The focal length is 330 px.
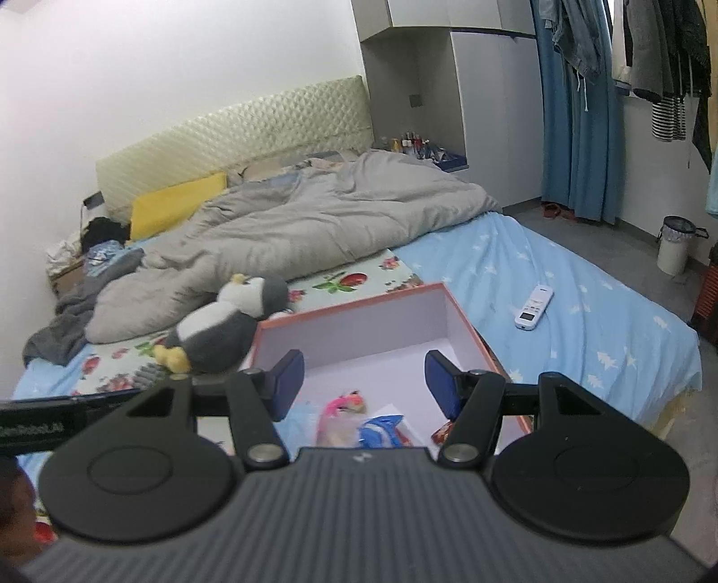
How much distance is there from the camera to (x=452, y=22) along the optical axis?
1.426 m

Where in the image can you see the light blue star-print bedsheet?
(584,323)

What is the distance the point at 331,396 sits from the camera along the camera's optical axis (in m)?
0.509

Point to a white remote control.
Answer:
(534, 307)

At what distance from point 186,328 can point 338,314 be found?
1.009 ft

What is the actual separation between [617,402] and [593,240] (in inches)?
71.93

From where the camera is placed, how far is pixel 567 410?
0.240 ft

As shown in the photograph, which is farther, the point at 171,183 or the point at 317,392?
the point at 171,183

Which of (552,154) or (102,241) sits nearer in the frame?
(102,241)

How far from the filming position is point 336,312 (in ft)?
1.719

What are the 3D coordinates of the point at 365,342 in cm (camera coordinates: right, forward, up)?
(0.1, 55.6, -11.3)

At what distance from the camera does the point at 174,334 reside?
58.5 cm

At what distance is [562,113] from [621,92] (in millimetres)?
867

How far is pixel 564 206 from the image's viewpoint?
7.103ft

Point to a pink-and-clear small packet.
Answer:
[343,406]

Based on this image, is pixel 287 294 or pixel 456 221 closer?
pixel 287 294

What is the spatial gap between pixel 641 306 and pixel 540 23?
6.939ft

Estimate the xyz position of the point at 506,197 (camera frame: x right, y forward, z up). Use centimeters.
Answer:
(99.4, 214.0, 54.8)

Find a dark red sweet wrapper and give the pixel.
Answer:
[442,433]

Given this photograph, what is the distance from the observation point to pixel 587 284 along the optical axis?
0.608 metres

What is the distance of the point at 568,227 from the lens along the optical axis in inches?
76.73
